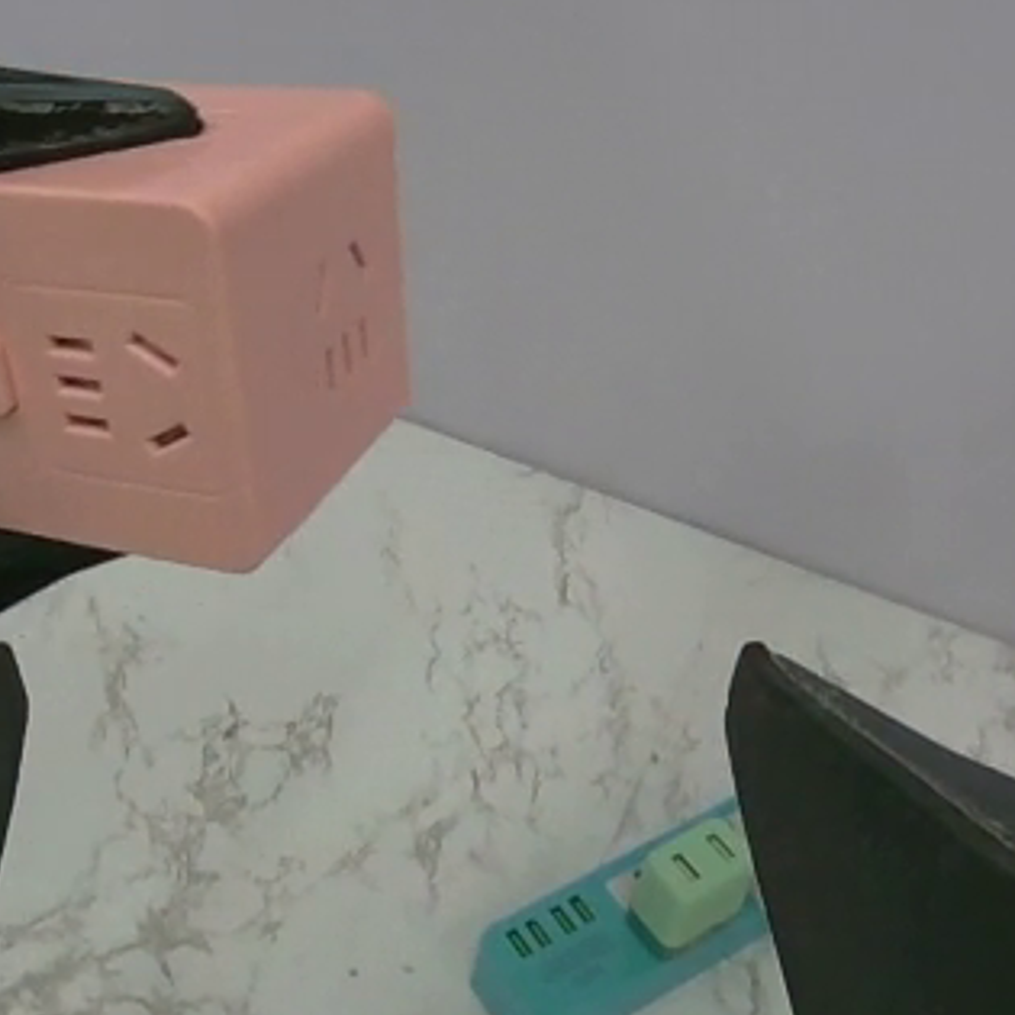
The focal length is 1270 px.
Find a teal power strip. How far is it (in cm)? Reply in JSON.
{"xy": [604, 948], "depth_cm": 49.9}
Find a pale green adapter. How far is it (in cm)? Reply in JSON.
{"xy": [687, 884], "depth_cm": 47.2}
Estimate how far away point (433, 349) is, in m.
0.76
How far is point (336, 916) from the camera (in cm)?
53.6
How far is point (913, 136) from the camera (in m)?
0.57
